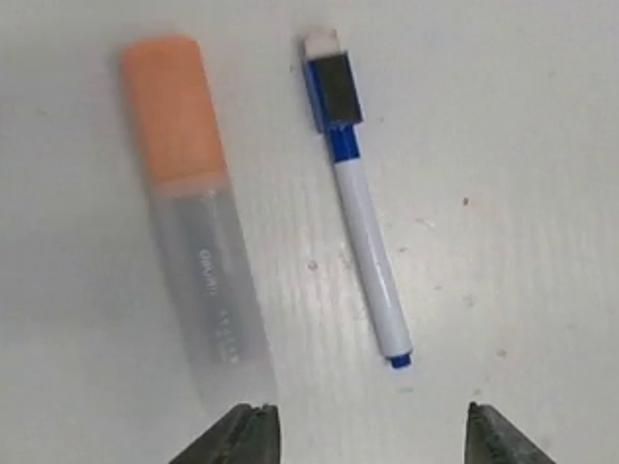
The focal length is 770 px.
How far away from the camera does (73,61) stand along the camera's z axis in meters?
0.244

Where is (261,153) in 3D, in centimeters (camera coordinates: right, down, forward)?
(-1.5, -2.5, 25.5)

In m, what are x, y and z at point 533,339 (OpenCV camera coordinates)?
(0.082, 0.039, 0.272)

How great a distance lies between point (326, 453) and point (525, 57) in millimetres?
154

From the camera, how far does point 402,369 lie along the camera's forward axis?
0.262 meters

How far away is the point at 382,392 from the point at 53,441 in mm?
108

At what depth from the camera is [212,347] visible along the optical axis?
0.798 ft

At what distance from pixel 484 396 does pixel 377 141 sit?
3.83 inches

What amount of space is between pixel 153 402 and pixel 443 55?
15.0 cm

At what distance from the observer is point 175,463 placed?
108 millimetres

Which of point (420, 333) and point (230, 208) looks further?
point (420, 333)

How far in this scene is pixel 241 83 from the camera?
0.833 ft

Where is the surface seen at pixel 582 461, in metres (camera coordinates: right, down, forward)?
(0.103, 0.086, 0.275)

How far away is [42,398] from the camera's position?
24.0cm

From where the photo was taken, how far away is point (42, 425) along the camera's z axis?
0.240 metres

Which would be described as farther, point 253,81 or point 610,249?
point 610,249

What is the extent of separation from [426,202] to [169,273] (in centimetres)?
8.9

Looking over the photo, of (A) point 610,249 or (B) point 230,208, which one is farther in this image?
(A) point 610,249

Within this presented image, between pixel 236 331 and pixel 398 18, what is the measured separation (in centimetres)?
11.7

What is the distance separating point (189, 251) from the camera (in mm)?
238

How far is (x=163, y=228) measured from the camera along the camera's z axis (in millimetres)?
240
